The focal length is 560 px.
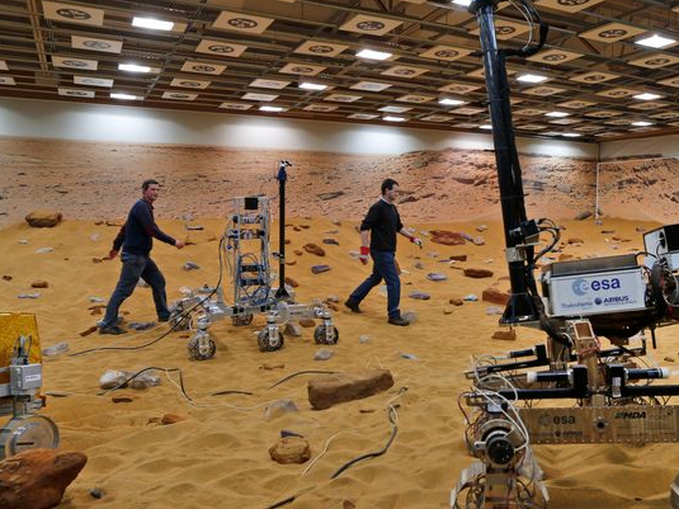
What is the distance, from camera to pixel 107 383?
4775 millimetres

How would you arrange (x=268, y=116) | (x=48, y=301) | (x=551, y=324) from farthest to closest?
(x=268, y=116)
(x=48, y=301)
(x=551, y=324)

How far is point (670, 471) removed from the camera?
2692 mm

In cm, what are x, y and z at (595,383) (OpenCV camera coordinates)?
(103, 52, 221)

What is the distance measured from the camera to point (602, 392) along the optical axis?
86.7 inches

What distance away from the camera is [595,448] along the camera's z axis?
304cm

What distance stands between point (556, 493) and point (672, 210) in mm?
17459

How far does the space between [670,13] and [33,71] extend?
35.7 feet

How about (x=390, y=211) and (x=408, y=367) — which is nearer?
(x=408, y=367)

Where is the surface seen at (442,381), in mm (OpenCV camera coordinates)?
(867, 1067, 4682)

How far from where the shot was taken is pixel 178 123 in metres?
13.4

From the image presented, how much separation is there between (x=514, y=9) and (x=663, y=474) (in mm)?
6612

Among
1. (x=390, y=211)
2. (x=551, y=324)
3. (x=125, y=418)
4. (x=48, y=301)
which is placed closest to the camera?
(x=551, y=324)

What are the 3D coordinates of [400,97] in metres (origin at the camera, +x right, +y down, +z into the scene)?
(1.36, -3.50, 12.41)

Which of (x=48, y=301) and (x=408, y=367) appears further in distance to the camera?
(x=48, y=301)

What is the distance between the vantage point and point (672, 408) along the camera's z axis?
204 cm

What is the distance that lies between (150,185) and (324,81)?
5160 millimetres

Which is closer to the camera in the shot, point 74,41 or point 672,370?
point 672,370

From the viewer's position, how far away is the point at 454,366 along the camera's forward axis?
5.35 m

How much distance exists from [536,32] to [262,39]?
14.8 feet

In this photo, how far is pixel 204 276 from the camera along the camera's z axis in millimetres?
11109

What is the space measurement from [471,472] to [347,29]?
732 cm

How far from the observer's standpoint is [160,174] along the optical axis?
1311cm
